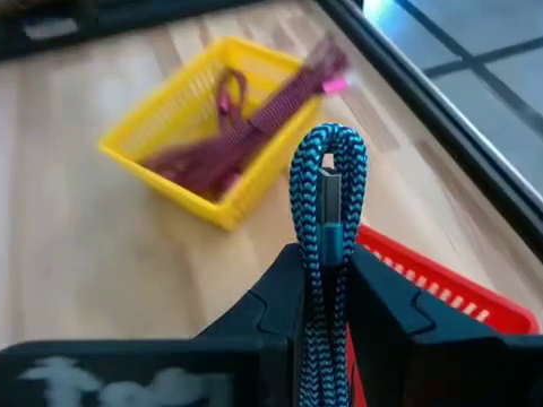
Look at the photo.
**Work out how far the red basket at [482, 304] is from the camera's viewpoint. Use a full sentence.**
Relative to the camera, the red basket at [482, 304] sits at a depth of 18.9 cm.

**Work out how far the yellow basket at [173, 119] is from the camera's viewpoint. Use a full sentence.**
Relative to the camera, the yellow basket at [173, 119] sits at a depth of 29.9 cm.

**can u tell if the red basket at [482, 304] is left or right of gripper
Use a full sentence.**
The side of the gripper that the red basket at [482, 304] is on is the right.

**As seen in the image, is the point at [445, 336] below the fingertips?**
Yes.

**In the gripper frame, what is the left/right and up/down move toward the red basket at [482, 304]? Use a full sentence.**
To line the gripper up with the red basket at [482, 304] in its own frame, it should move 8.6 cm right and 6.0 cm down.

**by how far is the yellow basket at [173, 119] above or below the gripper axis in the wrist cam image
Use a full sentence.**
To line the gripper up with the yellow basket at [173, 119] in its own frame, it must move 1.4 cm up.

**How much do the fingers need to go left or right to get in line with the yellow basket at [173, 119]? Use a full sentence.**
Measured sideways from the fingers, the position of the yellow basket at [173, 119] is 11.0 cm left.

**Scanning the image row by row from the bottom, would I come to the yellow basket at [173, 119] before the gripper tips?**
No.

